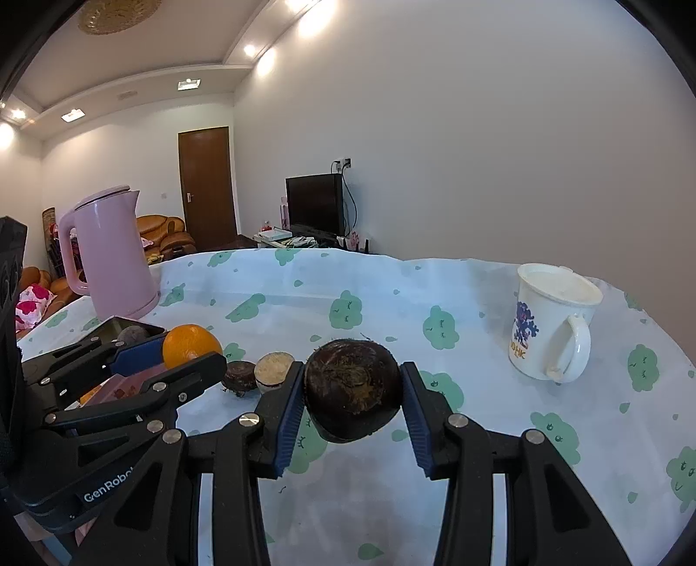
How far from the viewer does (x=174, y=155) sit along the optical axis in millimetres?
3025

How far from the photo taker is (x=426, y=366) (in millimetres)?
251

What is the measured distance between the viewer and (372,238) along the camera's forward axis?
68.80 inches

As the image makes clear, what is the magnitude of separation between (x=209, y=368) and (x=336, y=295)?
9.75 inches

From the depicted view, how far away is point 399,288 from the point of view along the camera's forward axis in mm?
345

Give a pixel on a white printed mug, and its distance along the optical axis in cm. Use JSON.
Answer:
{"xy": [551, 321], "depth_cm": 18.7}

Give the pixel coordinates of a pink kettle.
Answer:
[110,257]

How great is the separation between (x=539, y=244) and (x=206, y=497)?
127.2cm

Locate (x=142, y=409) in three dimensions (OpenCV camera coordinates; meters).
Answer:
(-0.086, 0.045, 0.078)

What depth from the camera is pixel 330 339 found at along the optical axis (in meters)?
0.300

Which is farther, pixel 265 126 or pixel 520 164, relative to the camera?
pixel 265 126

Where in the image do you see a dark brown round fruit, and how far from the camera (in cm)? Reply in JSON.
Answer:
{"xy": [353, 390], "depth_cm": 9.9}

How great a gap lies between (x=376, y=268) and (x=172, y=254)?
3323mm

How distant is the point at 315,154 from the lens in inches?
77.33

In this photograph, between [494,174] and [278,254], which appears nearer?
[278,254]

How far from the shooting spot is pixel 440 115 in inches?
42.21

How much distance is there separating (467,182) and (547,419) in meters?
1.217

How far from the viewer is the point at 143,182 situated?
283.8 centimetres

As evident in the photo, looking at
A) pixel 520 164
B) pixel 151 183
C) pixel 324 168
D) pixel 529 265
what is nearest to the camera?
pixel 529 265

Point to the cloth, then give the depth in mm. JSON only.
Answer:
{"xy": [391, 305], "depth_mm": 340}

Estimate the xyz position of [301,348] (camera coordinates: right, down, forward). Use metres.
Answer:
(-0.055, 0.052, 0.285)
